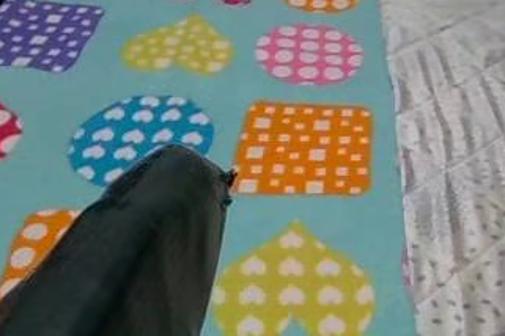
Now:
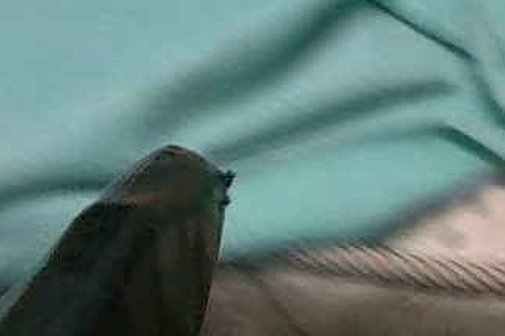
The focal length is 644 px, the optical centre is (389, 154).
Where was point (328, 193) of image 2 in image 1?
out of view
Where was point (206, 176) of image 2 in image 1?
on the gripper
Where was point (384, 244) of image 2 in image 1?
out of view
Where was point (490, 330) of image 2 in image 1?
out of view
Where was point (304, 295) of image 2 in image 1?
out of view
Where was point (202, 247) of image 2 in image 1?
on the gripper
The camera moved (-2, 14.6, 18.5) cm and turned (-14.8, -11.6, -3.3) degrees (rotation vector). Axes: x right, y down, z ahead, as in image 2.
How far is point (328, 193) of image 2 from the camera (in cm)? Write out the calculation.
In image 1: out of view, so can't triangulate
Depth by eye ≈ 24.1 cm
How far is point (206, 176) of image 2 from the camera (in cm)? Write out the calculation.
In image 1: it moves with the camera, so can't triangulate
Depth by eye ≈ 9.3 cm
